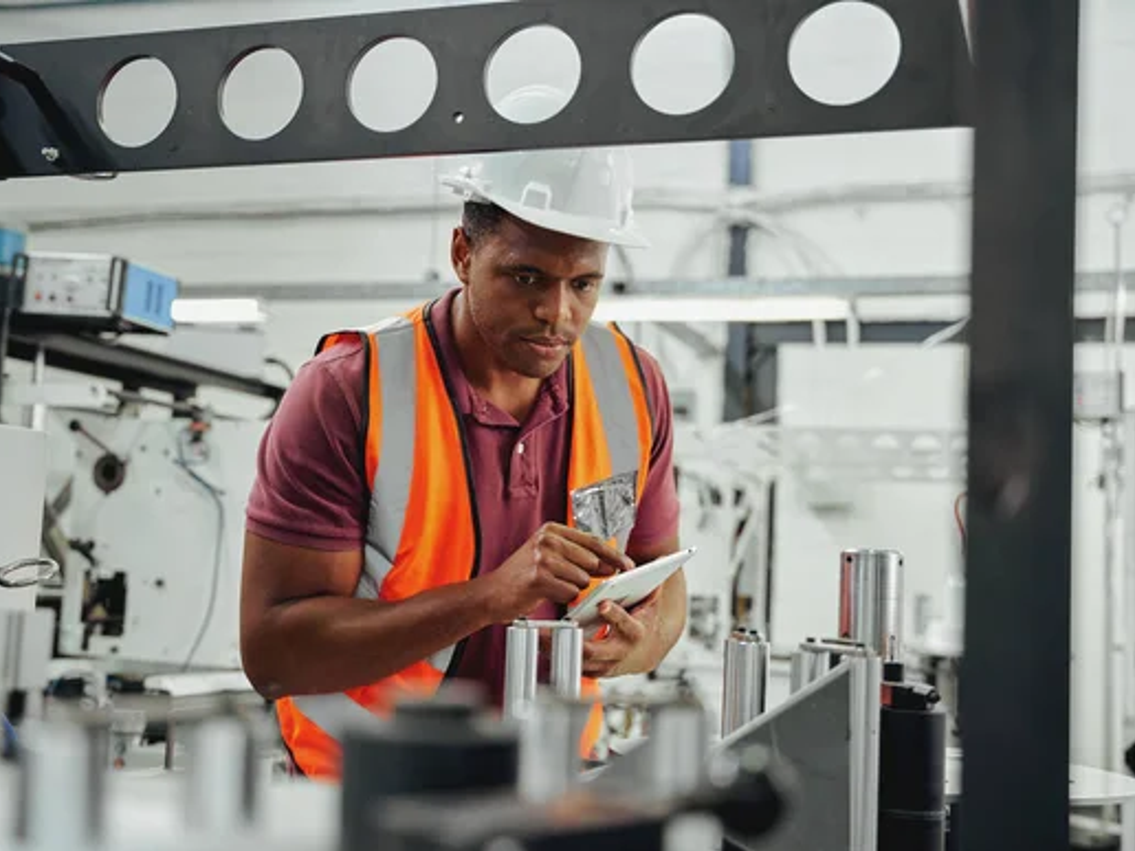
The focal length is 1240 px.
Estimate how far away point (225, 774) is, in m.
0.408
